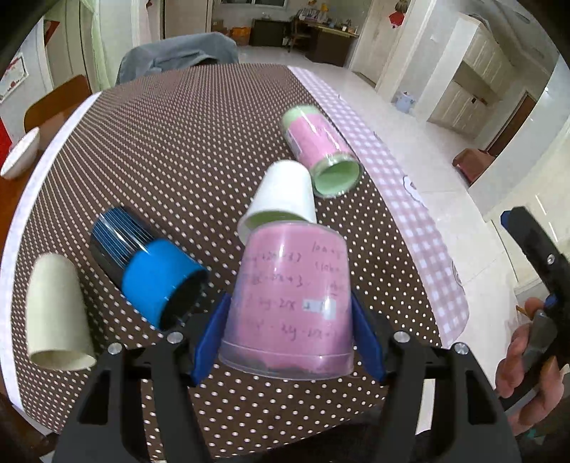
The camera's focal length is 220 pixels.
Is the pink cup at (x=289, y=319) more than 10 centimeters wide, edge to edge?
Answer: No
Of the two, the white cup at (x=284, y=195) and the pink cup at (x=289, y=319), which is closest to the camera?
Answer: The pink cup
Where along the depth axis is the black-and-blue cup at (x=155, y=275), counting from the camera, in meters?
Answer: 0.132 meters
